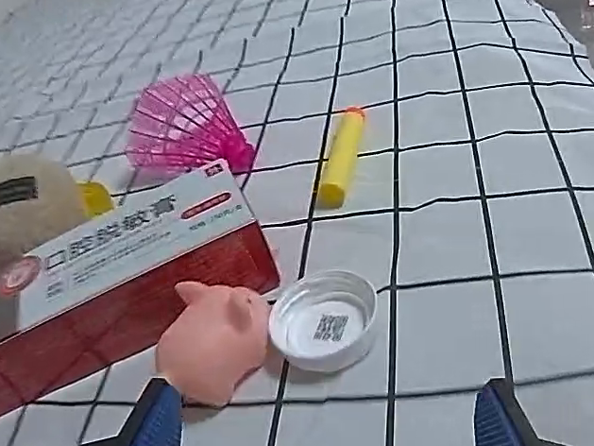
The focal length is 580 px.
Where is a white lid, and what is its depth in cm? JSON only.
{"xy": [321, 316], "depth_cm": 22.2}
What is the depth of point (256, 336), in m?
0.203
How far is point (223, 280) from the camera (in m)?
0.227
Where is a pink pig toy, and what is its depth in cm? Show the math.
Pixel: (211, 350)
Endpoints: (195, 402), (231, 287)
Apparent span = sqrt((231 - 195)^2 + (402 - 287)^2) = 121 px
Physical span: about 4.2 cm
Distance = focal length * physical span / apparent span = 580 * 4.2 / 121 = 20.1 cm
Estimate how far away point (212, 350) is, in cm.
19.3
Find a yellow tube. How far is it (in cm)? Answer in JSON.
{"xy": [347, 136], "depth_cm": 29.0}
